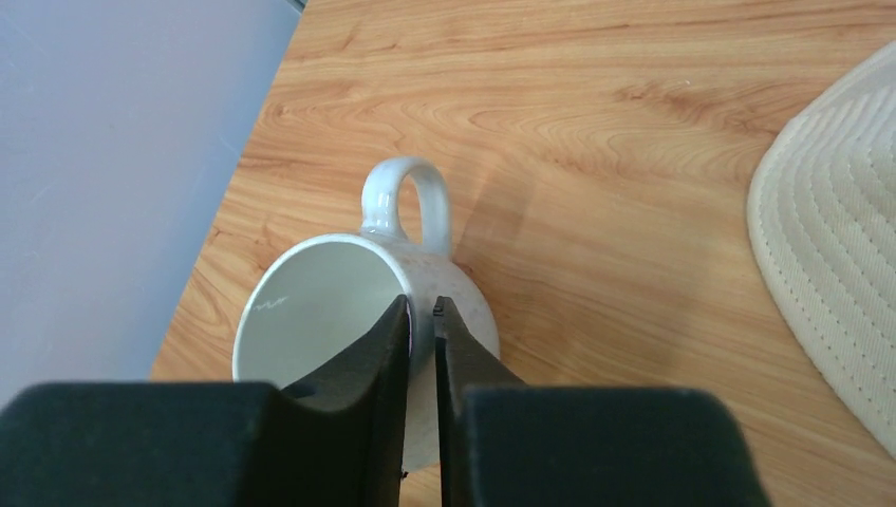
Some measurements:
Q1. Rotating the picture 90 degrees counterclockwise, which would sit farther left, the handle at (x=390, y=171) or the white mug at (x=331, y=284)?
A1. The handle.

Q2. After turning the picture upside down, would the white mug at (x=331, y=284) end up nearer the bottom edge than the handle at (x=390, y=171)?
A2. No.

